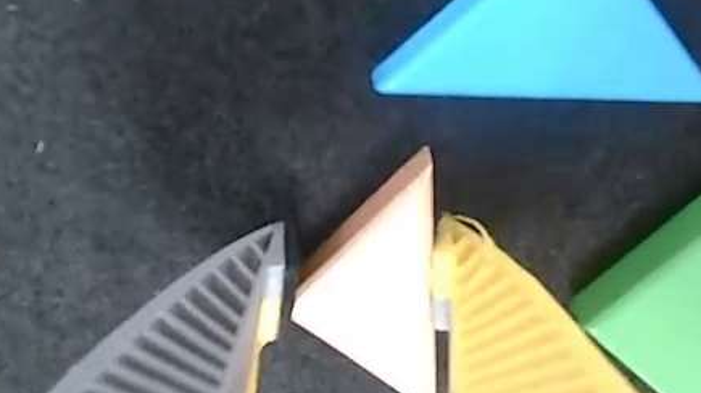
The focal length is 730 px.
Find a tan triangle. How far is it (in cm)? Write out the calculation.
Pixel: (363, 297)
Endpoints: (303, 282), (427, 281)
Size in the image = sqrt((427 - 303)**2 + (282 - 281)**2) = 124 px
Physical size ~ 2.1 cm
Depth = focal length * physical size / size in the image = 730 * 2.1 / 124 = 12.4 cm
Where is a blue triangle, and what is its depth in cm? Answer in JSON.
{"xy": [556, 23], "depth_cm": 10.8}
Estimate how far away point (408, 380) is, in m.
0.131
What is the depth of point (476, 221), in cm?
12.5
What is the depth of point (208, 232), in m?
0.120
